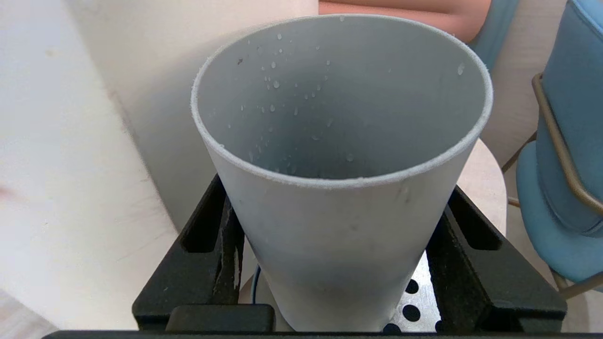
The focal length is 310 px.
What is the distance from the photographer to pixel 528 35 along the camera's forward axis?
84.3 centimetres

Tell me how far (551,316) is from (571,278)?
2.568ft

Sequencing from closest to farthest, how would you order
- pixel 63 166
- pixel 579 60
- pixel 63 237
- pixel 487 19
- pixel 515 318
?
pixel 515 318 → pixel 63 166 → pixel 63 237 → pixel 579 60 → pixel 487 19

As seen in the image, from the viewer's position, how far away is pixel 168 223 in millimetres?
114

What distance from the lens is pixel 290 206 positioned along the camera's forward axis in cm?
6.6

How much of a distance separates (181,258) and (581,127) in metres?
0.745

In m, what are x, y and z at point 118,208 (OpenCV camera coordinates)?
(-0.062, 0.011, 0.104)

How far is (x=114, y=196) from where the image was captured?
3.95 inches

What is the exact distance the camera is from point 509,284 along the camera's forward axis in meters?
0.074

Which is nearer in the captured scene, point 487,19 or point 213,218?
point 213,218

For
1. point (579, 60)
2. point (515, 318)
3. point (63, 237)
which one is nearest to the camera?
point (515, 318)

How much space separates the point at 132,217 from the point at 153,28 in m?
0.063

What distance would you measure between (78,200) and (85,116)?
1.30 inches

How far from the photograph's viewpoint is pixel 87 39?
0.073m

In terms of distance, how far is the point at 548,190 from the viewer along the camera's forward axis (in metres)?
0.701

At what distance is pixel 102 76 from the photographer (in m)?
0.078

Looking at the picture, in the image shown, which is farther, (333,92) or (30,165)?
(333,92)

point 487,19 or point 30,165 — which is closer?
point 30,165

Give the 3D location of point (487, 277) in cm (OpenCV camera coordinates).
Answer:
(4.6, 2.6, 7.6)

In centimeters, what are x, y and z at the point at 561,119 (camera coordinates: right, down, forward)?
(54.8, -11.8, 64.6)

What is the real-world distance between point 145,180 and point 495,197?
27.2 centimetres

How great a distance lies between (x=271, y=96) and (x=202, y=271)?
65 millimetres

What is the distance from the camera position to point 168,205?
10.9cm
